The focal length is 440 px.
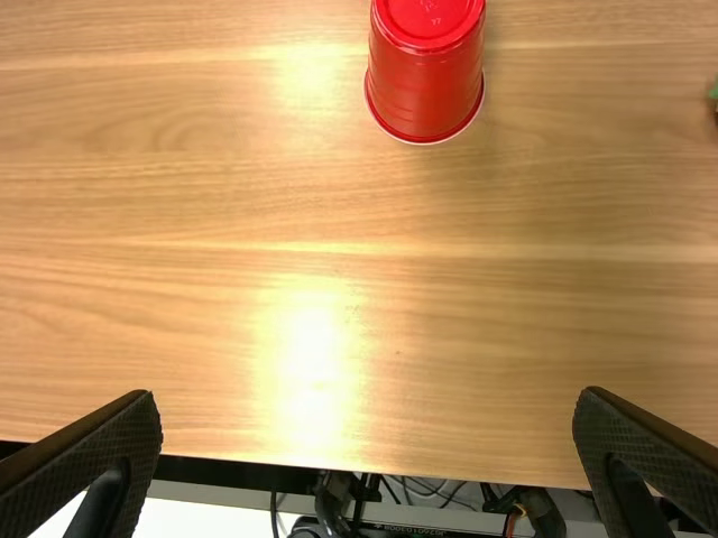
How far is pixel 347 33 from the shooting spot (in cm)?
36.0

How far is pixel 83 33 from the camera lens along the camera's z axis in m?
0.385

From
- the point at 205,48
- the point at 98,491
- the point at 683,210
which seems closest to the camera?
the point at 98,491

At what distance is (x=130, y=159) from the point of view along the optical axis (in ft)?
1.238

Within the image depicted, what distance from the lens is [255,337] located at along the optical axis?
361 millimetres

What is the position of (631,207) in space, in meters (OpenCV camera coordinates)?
(0.205, -0.045, 0.332)

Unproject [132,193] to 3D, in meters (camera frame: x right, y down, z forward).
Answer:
(-0.198, -0.064, 0.376)

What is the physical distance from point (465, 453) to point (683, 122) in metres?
0.304

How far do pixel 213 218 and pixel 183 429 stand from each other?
0.590 feet

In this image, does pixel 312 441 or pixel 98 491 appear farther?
pixel 312 441

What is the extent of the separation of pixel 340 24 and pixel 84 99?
0.234 meters

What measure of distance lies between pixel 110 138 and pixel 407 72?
27.3 centimetres

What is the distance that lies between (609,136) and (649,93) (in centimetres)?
4.4

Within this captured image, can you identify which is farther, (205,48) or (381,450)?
(205,48)

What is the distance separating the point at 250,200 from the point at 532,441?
29.5cm

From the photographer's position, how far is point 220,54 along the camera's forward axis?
37.1 centimetres

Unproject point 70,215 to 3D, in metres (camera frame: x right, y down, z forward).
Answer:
(-0.258, -0.045, 0.382)

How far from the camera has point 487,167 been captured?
345 mm

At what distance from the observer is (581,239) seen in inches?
13.21

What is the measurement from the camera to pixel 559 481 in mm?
332

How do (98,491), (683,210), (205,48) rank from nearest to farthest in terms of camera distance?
(98,491), (683,210), (205,48)

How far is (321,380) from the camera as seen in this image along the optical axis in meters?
0.354
